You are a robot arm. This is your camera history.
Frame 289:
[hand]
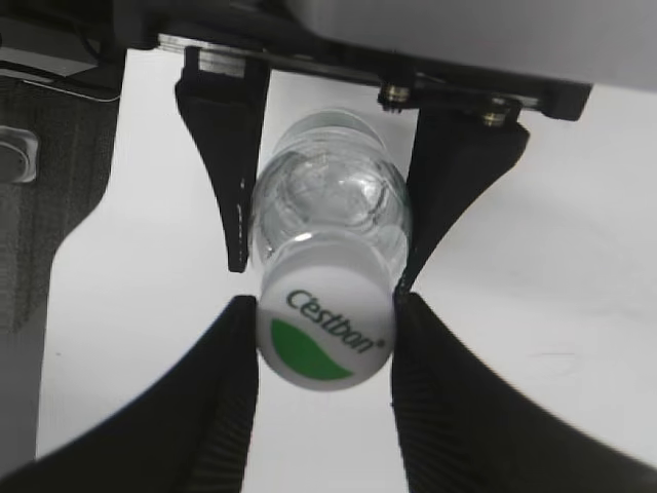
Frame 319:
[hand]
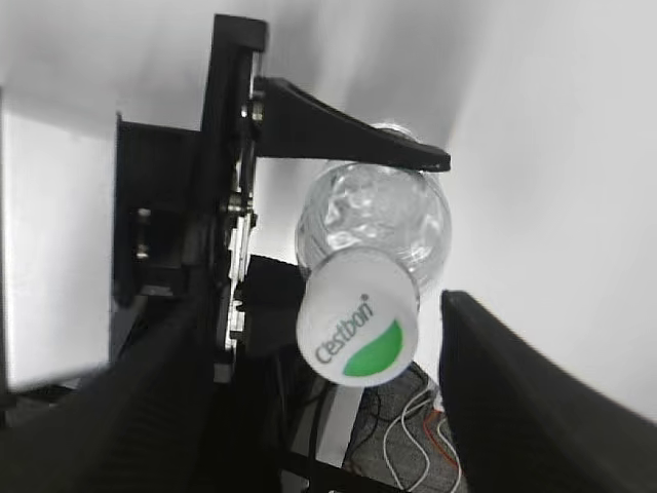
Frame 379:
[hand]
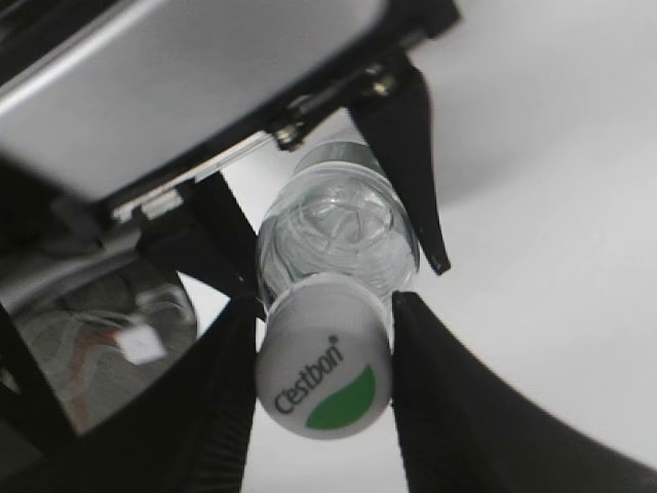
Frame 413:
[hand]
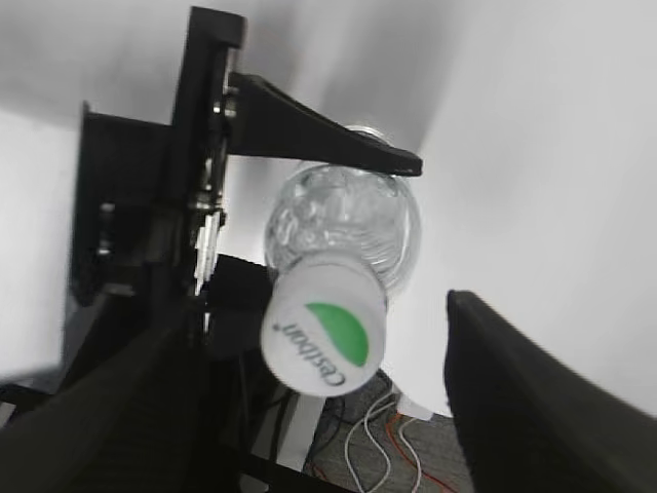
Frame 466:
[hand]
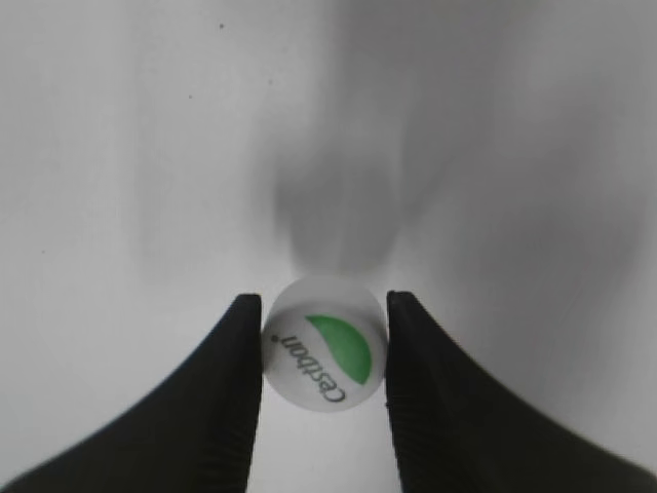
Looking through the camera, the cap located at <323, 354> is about 111 mm away.
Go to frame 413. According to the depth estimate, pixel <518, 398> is 78 mm from the camera.
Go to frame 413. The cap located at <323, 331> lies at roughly 121 mm from the camera.
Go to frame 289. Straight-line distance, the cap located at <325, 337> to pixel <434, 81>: 81 mm.
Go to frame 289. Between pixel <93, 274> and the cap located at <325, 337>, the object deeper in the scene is pixel <93, 274>.
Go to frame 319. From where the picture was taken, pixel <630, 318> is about 301 mm away.
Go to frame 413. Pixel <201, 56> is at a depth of 164 mm.
